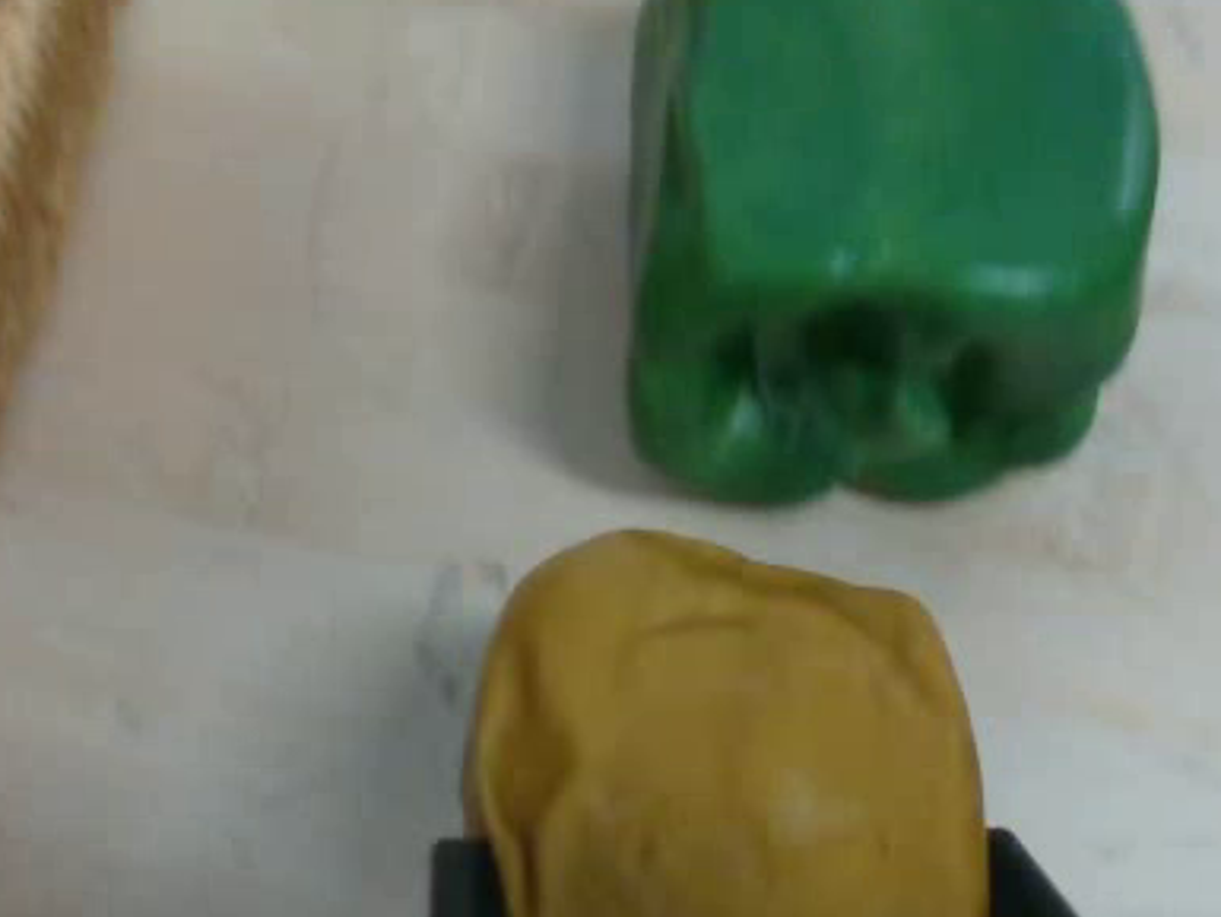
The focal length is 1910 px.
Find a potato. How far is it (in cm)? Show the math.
Location: (731, 858)
Edge pixels: (502, 880), (987, 880)
Span in the image = 987 − 502 = 485 px
Real span ≈ 4.5 cm
Depth = focal length × real span ÷ span in the image = 1910 × 4.5 ÷ 485 = 17.7 cm
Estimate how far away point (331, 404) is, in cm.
29.3
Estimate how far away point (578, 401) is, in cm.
29.1
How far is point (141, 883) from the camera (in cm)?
26.9
